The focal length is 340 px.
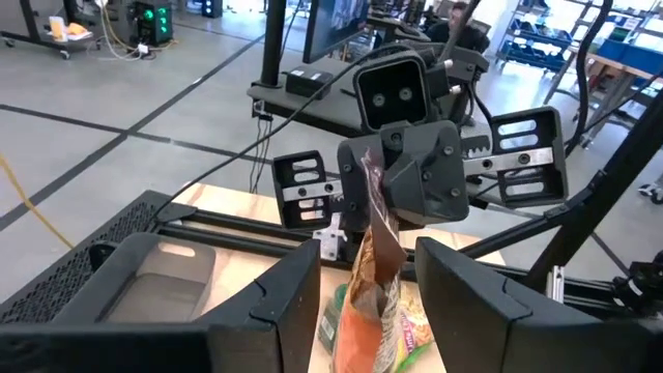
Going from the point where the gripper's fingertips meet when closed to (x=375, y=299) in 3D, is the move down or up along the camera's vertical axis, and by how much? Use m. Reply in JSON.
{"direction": "down", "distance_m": 0.020}

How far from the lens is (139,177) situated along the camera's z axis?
206.2 cm

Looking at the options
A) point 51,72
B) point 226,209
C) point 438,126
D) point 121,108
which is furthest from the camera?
point 51,72

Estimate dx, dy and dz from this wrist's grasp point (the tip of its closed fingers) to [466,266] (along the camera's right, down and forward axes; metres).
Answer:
(0.022, 0.000, -0.028)

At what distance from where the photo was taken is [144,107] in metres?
2.79

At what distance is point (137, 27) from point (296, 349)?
4772mm

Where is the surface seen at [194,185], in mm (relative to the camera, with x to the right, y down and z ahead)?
(-315, -10, 753)

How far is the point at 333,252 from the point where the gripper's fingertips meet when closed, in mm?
544

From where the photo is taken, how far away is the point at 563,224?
55.4cm

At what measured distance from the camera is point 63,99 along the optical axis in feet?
8.60

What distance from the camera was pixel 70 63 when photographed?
10.524 feet

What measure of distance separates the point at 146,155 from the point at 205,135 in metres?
0.48

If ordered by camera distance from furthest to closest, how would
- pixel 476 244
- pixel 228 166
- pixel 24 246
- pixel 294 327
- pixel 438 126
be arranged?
pixel 228 166 → pixel 24 246 → pixel 476 244 → pixel 438 126 → pixel 294 327

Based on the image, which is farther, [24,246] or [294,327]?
[24,246]

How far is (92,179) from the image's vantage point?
6.436 feet

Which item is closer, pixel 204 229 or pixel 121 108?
pixel 204 229

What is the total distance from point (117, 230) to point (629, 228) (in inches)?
136.85

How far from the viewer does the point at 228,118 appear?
2.91 metres

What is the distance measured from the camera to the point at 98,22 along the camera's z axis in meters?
3.58

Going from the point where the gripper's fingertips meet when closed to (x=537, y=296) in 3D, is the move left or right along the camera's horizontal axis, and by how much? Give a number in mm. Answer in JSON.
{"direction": "right", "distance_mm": 30}

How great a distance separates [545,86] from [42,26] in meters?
6.29

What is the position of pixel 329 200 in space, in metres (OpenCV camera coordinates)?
(-0.003, 0.008, 0.247)

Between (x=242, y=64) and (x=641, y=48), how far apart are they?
14.173ft

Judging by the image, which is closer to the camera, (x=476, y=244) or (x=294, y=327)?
(x=294, y=327)

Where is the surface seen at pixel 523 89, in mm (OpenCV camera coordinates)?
(2743, -1457, 4824)

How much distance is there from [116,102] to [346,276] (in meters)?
2.95

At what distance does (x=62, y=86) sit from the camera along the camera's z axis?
281.0cm
